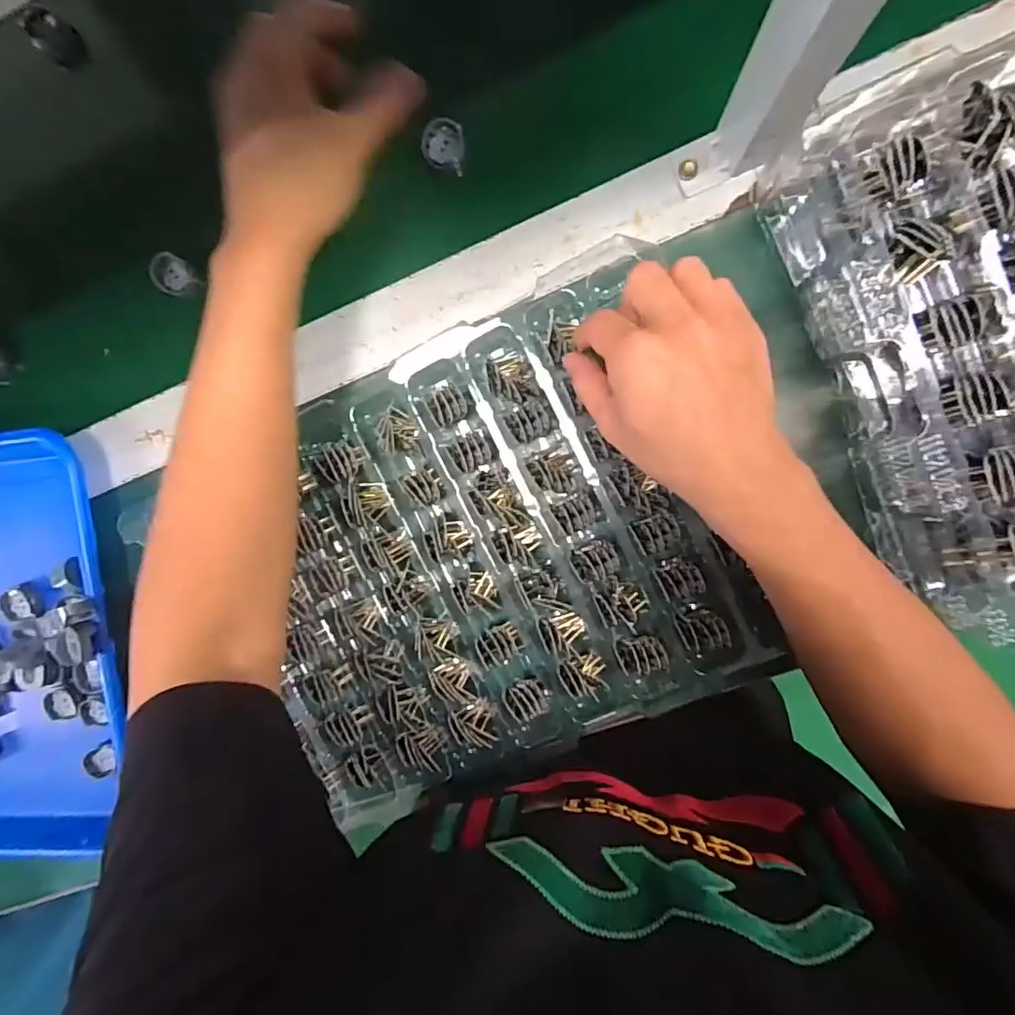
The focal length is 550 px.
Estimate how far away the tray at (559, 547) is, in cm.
37.5
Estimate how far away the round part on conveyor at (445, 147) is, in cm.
36.9
